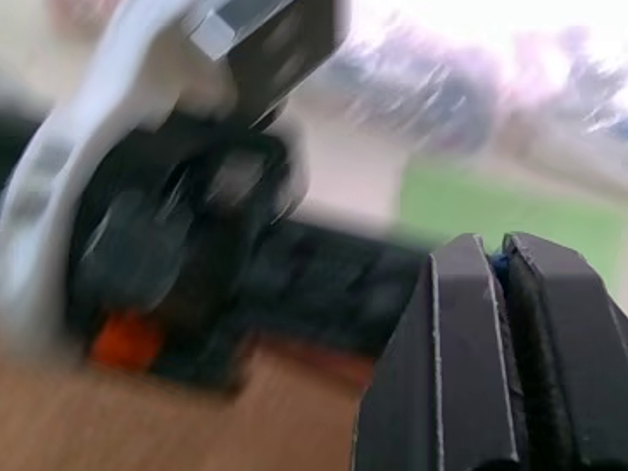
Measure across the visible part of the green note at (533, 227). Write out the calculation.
True size ≈ 13.8 cm
Edge pixels: (403, 189), (620, 253)
Size in the image = √((620 - 403)² + (253 - 189)²) = 226 px
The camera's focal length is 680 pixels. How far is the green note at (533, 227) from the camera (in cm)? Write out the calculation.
Distance = focal length × true size / size in the image = 680 × 13.8 / 226 = 41.5 cm
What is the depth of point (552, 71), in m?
0.461
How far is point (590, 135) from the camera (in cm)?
45.4
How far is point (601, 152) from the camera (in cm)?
45.3
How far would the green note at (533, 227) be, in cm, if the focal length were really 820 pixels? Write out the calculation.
Distance = focal length × true size / size in the image = 820 × 13.8 / 226 = 50.1 cm
